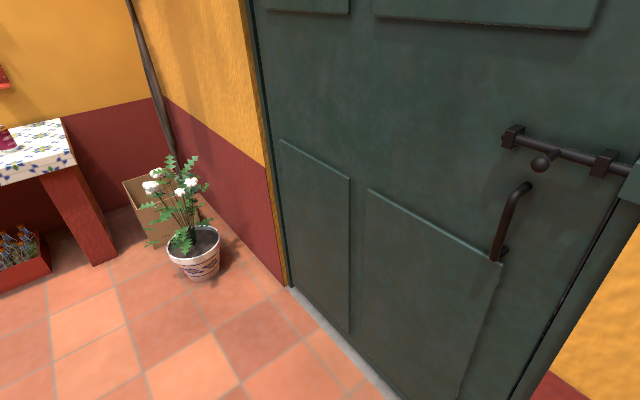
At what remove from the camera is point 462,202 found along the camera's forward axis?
26.11 inches

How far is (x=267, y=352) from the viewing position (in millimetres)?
1421

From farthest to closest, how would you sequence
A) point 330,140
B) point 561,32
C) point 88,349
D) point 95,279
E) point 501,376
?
point 95,279 → point 88,349 → point 330,140 → point 501,376 → point 561,32

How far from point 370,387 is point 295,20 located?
1285mm

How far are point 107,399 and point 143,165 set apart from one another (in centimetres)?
155.2

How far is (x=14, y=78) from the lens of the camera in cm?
178.6

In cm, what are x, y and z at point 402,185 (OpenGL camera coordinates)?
(19.4, 3.4, -78.1)

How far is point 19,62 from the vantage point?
69.76 inches

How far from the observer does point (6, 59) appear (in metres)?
1.74

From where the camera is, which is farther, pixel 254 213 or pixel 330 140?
pixel 254 213

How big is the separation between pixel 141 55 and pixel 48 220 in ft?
4.02

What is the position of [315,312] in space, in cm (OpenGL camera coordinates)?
(-2.1, -53.3, -157.7)

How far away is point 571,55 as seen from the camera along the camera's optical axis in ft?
1.43

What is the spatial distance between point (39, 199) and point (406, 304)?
7.624 feet

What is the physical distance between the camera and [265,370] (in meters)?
1.36

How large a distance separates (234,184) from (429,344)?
1194 millimetres

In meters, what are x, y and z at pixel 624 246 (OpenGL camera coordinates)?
(0.423, -0.065, -0.462)

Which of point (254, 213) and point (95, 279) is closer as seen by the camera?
point (254, 213)

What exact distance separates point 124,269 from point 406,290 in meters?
1.66

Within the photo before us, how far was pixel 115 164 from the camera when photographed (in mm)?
2263

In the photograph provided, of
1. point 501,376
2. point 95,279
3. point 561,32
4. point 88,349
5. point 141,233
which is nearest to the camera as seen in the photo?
point 561,32

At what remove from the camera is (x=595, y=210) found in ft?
1.58
